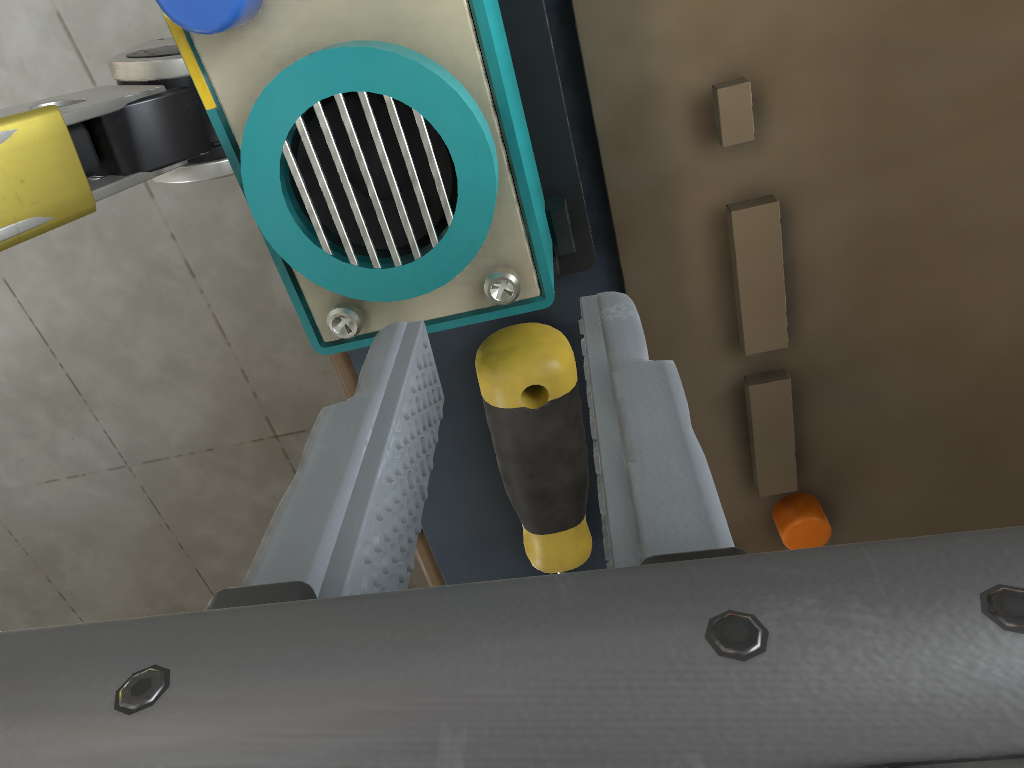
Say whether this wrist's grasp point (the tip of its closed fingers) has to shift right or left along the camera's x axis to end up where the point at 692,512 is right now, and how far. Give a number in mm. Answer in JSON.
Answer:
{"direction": "right", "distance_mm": 22}

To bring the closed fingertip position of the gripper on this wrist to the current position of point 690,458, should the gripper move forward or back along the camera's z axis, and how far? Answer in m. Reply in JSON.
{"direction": "back", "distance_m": 0.056}

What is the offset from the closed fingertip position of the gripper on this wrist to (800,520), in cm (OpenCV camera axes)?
(10.6, 5.7, 11.5)

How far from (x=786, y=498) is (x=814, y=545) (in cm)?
2.0

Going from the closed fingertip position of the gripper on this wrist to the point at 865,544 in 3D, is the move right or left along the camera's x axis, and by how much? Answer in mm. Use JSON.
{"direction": "right", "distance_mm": 31}

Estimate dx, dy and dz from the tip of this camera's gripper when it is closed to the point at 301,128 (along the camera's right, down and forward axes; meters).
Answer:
(-0.044, -0.047, 0.002)

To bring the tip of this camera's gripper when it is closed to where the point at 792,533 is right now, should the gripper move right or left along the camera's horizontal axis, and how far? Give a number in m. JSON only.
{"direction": "right", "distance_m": 0.104}

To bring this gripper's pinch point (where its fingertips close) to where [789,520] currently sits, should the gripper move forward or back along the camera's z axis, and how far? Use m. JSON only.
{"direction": "forward", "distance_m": 0.117}

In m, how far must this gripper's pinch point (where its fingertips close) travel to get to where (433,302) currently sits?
0.041

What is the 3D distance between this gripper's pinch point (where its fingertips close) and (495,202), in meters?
0.034

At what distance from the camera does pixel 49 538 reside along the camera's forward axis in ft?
4.944

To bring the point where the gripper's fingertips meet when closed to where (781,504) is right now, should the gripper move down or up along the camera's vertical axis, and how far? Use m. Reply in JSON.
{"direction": "down", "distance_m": 0.053}

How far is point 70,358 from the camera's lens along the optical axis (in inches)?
50.19

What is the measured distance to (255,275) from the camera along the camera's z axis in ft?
3.874

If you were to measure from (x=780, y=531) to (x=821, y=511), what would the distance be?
1.7cm

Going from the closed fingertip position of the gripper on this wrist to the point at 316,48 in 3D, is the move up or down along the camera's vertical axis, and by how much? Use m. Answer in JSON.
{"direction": "up", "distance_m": 0.064}

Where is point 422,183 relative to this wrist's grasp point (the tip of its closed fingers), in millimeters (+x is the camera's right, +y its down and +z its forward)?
(-20, -39, 15)

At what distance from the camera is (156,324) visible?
1234 mm

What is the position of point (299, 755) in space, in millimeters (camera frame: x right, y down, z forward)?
(-16, 28, 55)
